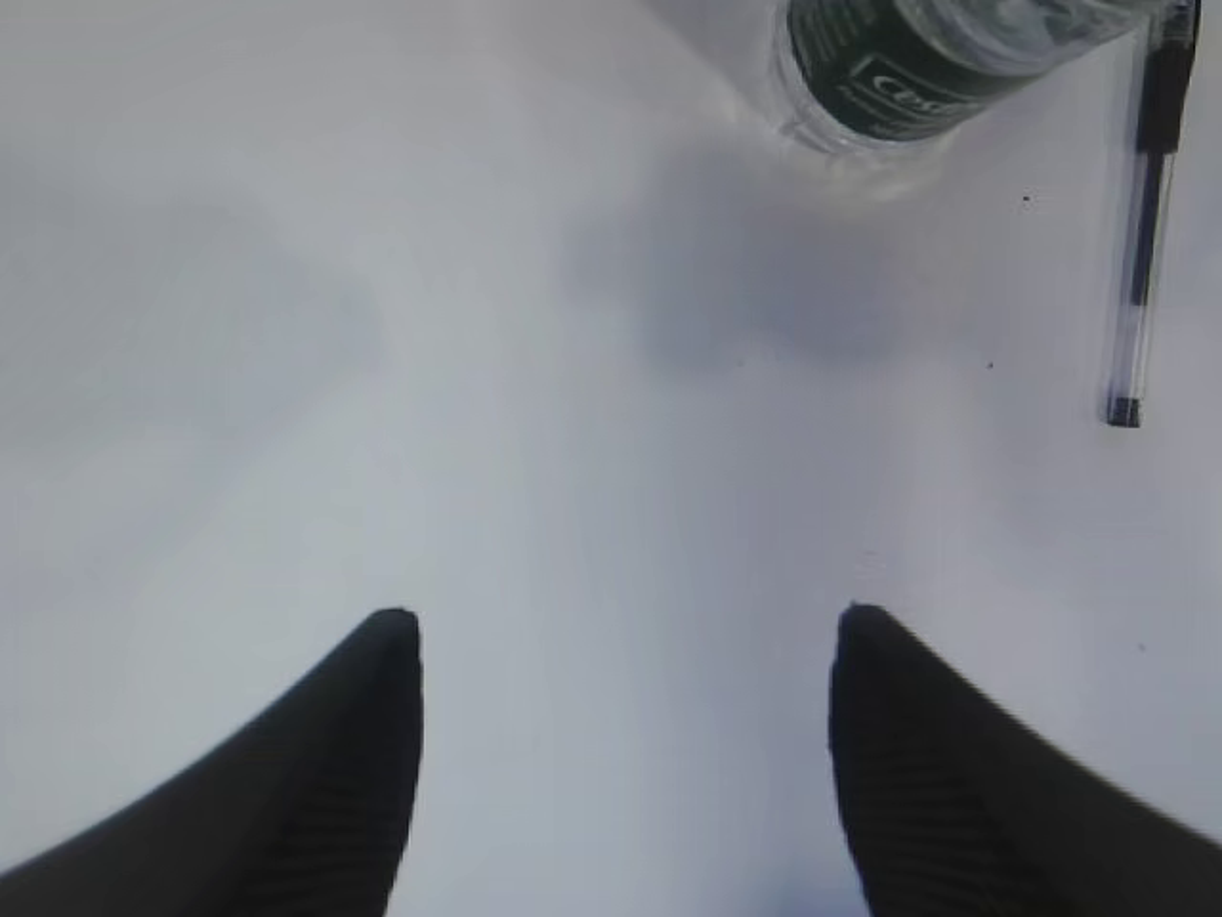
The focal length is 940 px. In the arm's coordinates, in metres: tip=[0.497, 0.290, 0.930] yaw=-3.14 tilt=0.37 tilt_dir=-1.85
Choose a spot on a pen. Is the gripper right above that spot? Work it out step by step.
Pen: pixel (1173, 37)
Spot straight below the gripper: (565, 526)
Offset right in the image ≈ 0.180 m
Offset up in the image ≈ 0.148 m
Image right, in the arm's axes = (cos(yaw), sin(yaw)) = (cos(-3.14), sin(-3.14)) = (-1.000, -0.002)
Image up, in the arm's axes = (-sin(yaw), cos(yaw)) = (0.002, -1.000)
Move = offset right · image right + offset up · image up = 0.180 · (-1.000, -0.002) + 0.148 · (0.002, -1.000) = (-0.180, -0.148) m
Goal = tip + move = (0.497, 0.290) + (-0.180, -0.148) = (0.317, 0.142) m
Length of the move = √((-0.180)² + (-0.148)²) = 0.233 m
Lined up (within 0.02 m)? 0.233 ≥ 0.02, so no
